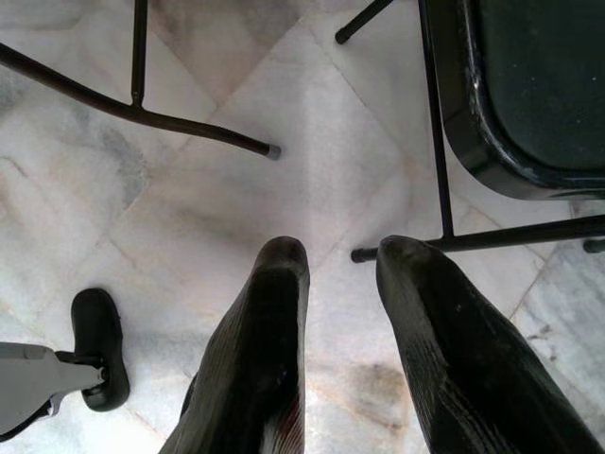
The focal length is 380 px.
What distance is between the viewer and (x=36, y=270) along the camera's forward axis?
64.2 centimetres

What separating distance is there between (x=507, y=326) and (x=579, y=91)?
27.0cm

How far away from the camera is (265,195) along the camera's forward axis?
2.227 feet

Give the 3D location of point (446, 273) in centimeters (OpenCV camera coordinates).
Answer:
(2.8, 1.0, 7.3)

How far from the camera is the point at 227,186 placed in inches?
26.64

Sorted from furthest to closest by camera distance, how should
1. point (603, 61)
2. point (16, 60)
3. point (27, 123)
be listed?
1. point (27, 123)
2. point (16, 60)
3. point (603, 61)

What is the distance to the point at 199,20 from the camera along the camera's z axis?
0.716m

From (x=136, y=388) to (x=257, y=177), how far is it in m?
0.409

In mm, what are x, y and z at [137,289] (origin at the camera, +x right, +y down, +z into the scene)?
(-283, 115, 646)

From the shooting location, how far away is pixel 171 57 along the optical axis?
2.307 feet

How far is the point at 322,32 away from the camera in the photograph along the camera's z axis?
727 mm

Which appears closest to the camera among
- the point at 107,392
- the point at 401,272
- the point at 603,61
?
the point at 401,272

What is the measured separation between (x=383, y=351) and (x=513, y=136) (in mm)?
491

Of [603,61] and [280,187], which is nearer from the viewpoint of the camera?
[603,61]

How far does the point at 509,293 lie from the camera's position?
27.07 inches

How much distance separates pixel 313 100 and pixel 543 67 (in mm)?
485

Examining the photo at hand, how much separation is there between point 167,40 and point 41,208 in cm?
38.0

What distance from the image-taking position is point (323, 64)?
71.7 centimetres

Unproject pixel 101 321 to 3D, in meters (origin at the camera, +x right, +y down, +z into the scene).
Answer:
(-0.324, 0.158, 0.605)

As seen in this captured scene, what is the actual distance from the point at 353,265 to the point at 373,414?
255mm

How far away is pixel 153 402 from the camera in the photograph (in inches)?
24.59

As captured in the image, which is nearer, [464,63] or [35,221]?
[464,63]

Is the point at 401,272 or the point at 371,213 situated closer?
the point at 401,272
